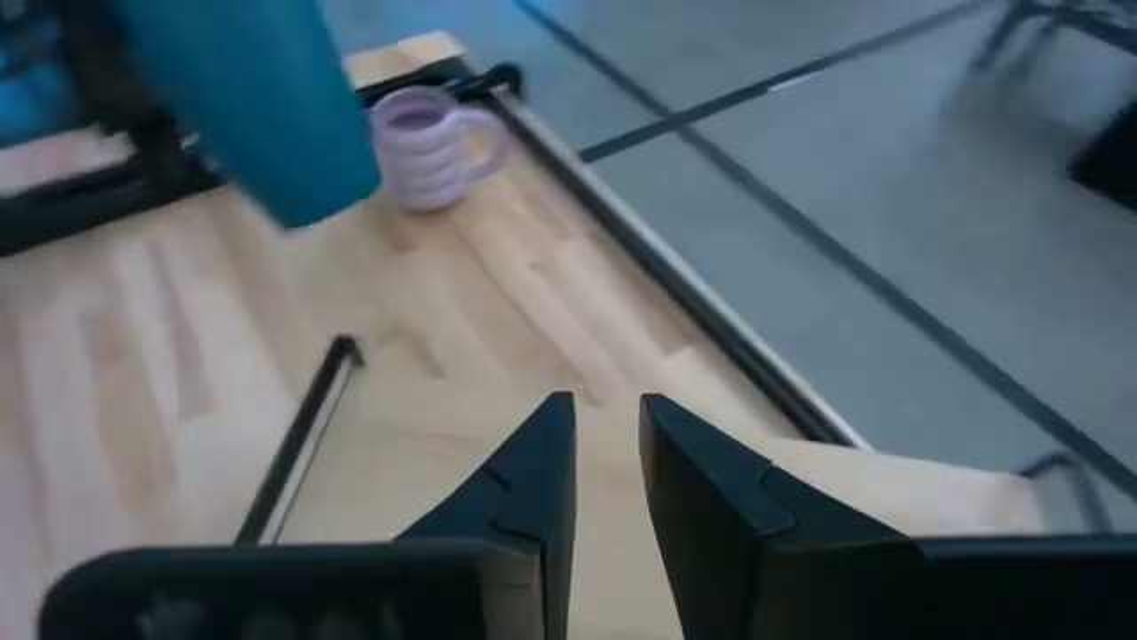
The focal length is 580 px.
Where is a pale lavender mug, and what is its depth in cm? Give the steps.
Pixel: (420, 121)
Edge pixels: (430, 88), (454, 201)
Size in the image = √((454 − 430)² + (201 − 88)²) = 116 px
Actual size ≈ 11.7 cm
Distance from the camera = focal length × actual size ÷ size in the image = 580 × 11.7 ÷ 116 = 58.5 cm
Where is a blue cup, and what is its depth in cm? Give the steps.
Pixel: (235, 56)
Edge pixels: (184, 125), (338, 56)
Size in the image = √((338 − 184)² + (125 − 56)²) = 169 px
Actual size ≈ 6.8 cm
Distance from the camera = focal length × actual size ÷ size in the image = 580 × 6.8 ÷ 169 = 23.3 cm
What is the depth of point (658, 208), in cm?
191.8
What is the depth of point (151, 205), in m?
0.624
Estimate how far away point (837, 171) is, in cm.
209.6
